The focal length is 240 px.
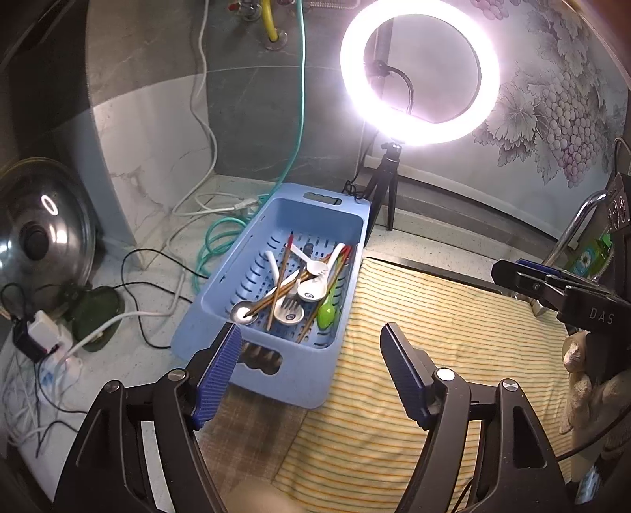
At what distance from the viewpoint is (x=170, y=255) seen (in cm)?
42.7

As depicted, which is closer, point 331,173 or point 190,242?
point 190,242

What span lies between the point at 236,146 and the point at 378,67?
0.359 m

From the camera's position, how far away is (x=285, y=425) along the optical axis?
240mm

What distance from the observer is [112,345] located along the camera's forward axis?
0.281 metres

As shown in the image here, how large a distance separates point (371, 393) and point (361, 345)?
0.067 meters

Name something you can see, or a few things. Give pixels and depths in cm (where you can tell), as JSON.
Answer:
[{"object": "tripod", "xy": [392, 192], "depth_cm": 44.7}, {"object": "power strip", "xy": [38, 336]}, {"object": "green spoon", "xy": [327, 314], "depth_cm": 34.6}, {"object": "white spork", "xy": [315, 266], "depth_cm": 40.0}, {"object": "yellow striped cloth", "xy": [434, 355]}, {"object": "steel pot lid", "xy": [35, 236]}]

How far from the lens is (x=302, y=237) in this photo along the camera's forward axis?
0.470 meters

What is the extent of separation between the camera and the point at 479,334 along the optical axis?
0.309 m

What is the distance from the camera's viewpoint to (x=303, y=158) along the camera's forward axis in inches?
19.34

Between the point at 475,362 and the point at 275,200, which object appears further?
the point at 275,200

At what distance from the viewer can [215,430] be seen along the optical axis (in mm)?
224

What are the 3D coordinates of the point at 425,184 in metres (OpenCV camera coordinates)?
(0.272, -0.186, 0.511)

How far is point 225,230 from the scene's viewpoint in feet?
1.601

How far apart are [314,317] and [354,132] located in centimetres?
35.3

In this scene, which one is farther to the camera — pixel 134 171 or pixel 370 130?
pixel 370 130

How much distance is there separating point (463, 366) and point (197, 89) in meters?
0.706

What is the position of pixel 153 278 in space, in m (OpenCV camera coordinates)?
(-0.294, 0.030, 0.383)
